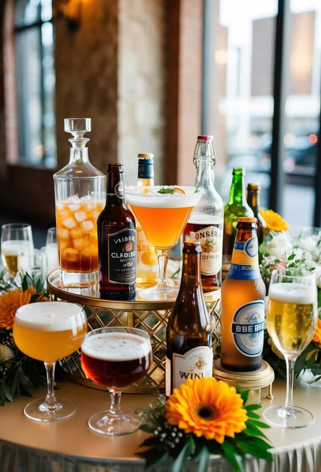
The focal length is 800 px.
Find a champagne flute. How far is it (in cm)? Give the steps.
Position in the image: (291, 334)
Edges: (288, 426), (294, 268)
Size in pixels = sqrt((294 - 288)**2 + (426 - 268)**2) = 158 px
Physical size ~ 22.4 cm
Distance from the camera = focal length * physical size / size in pixels = 800 * 22.4 / 158 = 113.4 cm
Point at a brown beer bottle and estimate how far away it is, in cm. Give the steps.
Position in the image: (188, 325)
Edges: (185, 382), (192, 242)
Size in pixels = sqrt((192 - 185)**2 + (382 - 242)**2) = 140 px
Physical size ~ 20.2 cm
Distance from the camera = focal length * physical size / size in pixels = 800 * 20.2 / 140 = 115.4 cm
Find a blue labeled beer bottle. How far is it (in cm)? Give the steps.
Position in the image: (243, 303)
Edges: (240, 370), (246, 217)
Size in pixels = sqrt((246 - 240)**2 + (370 - 217)**2) = 153 px
Physical size ~ 23.0 cm
Distance from the camera = focal length * physical size / size in pixels = 800 * 23.0 / 153 = 120.3 cm
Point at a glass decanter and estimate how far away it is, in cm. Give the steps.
Position in the image: (79, 210)
Edges: (78, 286), (79, 118)
Size in pixels = sqrt((79 - 78)**2 + (286 - 118)**2) = 168 px
Physical size ~ 28.6 cm
Distance from the camera = focal length * physical size / size in pixels = 800 * 28.6 / 168 = 136.2 cm
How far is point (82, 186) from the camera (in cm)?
137.8
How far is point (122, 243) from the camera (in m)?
1.272
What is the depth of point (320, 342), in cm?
128.4
